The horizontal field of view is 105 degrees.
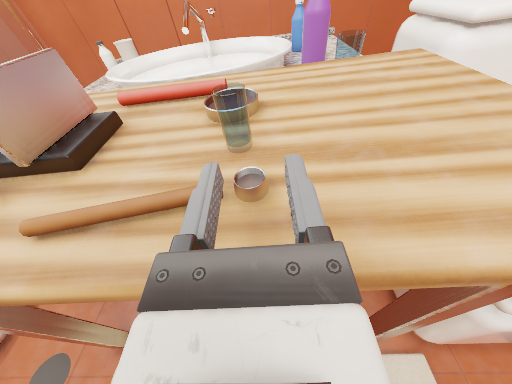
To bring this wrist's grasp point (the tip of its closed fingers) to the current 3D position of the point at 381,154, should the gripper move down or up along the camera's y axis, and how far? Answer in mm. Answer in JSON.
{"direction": "up", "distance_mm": 26}

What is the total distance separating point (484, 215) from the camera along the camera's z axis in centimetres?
15.4

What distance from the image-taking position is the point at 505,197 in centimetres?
16.3

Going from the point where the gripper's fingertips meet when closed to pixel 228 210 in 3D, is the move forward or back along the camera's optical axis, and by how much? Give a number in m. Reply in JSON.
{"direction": "forward", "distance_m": 0.059}

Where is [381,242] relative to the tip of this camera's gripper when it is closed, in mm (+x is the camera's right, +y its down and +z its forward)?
(98, 54, 20)

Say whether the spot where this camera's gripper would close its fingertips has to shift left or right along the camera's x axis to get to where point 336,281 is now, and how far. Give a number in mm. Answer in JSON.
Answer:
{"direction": "right", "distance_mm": 27}

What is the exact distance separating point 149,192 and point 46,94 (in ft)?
0.71

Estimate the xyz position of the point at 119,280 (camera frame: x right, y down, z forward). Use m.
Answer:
(-0.107, 0.070, 0.154)

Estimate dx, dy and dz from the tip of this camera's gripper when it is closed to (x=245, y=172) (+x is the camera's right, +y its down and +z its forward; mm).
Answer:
(-9, -5, 74)

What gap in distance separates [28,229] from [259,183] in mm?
220

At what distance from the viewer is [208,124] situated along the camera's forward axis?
0.31 metres

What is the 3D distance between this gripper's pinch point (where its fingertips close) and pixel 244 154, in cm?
12.1

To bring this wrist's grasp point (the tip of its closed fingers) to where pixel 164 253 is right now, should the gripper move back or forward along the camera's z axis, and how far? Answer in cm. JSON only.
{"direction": "back", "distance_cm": 5.6}

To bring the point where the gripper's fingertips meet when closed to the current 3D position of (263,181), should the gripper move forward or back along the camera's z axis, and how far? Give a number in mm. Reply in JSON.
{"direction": "forward", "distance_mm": 54}

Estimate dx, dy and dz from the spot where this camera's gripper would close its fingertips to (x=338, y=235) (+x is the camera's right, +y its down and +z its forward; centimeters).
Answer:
(6.8, 5.1, 2.8)

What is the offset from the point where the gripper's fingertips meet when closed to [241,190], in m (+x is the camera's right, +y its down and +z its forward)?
(-0.011, 0.014, 0.053)

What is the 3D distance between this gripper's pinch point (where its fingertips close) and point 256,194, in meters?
0.06

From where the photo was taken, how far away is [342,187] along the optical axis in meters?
0.19

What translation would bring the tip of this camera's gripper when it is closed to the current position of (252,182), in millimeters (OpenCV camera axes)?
(-1, 6, 68)
